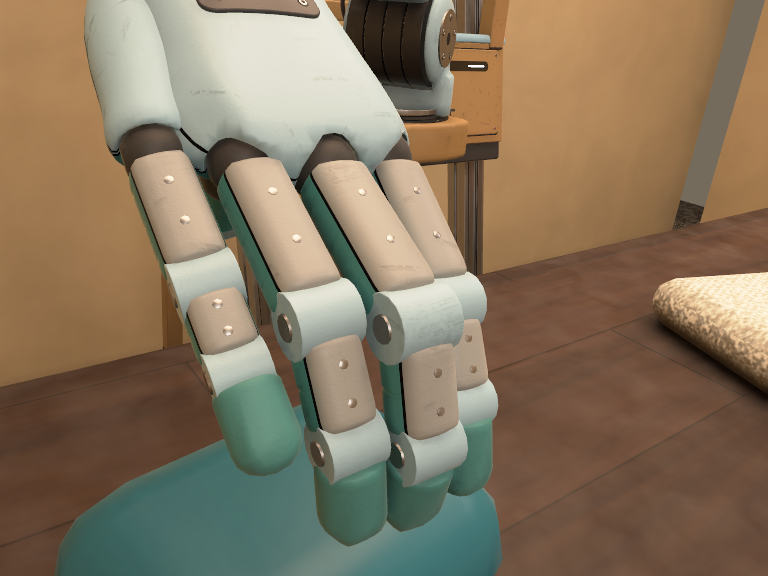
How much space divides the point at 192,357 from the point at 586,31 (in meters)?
2.307

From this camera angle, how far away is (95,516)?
250mm

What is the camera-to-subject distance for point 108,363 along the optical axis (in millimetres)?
485

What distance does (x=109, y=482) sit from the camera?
36.8 cm

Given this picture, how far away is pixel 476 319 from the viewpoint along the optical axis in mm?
156

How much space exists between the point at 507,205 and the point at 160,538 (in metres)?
2.336

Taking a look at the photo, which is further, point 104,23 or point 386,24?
point 386,24

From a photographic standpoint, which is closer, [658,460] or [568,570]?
[568,570]

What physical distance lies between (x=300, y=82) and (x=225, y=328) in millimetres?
67

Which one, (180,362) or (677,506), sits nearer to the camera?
(677,506)

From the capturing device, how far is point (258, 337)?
0.129 metres

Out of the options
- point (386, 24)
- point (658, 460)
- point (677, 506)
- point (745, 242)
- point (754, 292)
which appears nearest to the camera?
point (677, 506)

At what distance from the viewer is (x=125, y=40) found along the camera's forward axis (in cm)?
15.1

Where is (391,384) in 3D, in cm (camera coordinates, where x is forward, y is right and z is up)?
(13.4, 0.2, -2.1)

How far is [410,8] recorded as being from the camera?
740mm

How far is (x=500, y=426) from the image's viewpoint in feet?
1.464

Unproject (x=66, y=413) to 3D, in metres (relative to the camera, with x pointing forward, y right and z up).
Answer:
(0.424, -0.216, -0.085)

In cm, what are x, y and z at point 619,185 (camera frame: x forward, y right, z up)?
(285.7, 108.1, 47.0)

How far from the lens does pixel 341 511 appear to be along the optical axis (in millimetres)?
131

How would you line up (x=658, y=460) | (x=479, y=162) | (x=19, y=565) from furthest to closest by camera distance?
1. (x=479, y=162)
2. (x=658, y=460)
3. (x=19, y=565)

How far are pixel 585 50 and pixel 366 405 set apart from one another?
100.94 inches

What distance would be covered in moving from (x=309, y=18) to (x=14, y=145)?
1.505 metres

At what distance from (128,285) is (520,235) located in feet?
5.101
